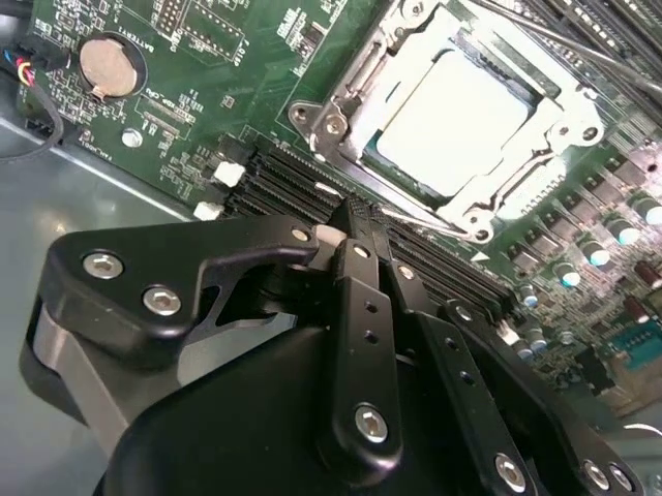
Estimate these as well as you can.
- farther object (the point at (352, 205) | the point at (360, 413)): The point at (352, 205)
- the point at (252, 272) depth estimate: 10.6 cm
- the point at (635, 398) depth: 20.0 cm
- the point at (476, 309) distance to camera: 20.1 cm
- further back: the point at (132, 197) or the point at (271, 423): The point at (132, 197)
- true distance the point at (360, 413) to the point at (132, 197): 14.5 cm
